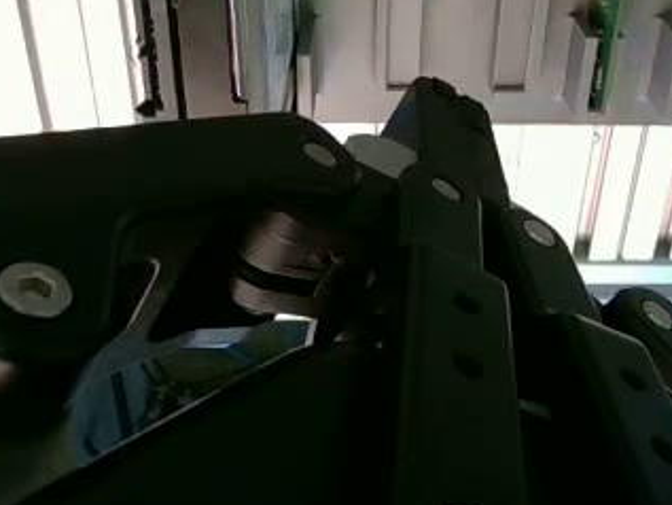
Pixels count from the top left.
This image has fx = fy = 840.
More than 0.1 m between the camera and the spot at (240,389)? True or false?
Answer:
false
